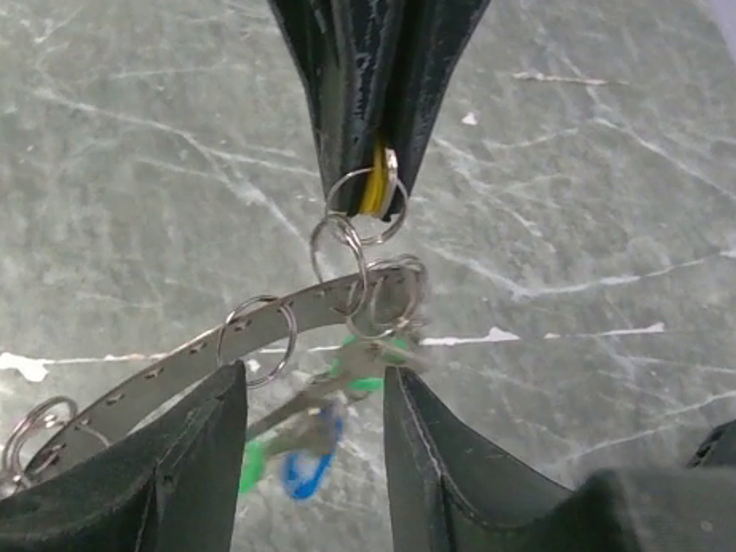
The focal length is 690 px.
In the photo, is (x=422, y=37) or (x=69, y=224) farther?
(x=69, y=224)

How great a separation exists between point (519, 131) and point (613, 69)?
123mm

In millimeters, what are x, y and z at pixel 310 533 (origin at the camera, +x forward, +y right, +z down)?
(381, -32, 144)

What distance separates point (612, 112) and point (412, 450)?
1.774ft

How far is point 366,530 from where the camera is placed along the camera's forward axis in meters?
0.389

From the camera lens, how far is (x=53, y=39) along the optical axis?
0.490m

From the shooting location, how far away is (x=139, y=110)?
0.479 metres

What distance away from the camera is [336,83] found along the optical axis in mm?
137

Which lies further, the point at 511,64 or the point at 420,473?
the point at 511,64

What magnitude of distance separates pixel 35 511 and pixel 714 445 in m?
0.454

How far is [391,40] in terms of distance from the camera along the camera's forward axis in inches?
4.95

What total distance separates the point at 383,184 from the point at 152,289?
1.015ft

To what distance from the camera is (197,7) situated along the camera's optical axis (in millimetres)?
532

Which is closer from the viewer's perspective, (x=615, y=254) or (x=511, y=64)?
(x=615, y=254)

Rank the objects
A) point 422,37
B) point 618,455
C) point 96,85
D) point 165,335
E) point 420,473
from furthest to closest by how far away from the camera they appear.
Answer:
1. point 96,85
2. point 618,455
3. point 165,335
4. point 422,37
5. point 420,473

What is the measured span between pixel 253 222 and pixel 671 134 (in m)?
0.357

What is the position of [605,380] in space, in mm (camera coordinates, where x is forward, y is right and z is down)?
(466, 158, 70)

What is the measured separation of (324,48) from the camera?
0.144 meters

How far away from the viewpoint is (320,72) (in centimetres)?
15.1

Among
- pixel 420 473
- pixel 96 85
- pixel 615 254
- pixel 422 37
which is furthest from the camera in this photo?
pixel 615 254

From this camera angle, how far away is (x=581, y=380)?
18.18 inches

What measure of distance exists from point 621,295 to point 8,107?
0.443 meters

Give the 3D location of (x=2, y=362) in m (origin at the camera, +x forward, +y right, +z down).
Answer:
(0.385, -0.209, 0.050)
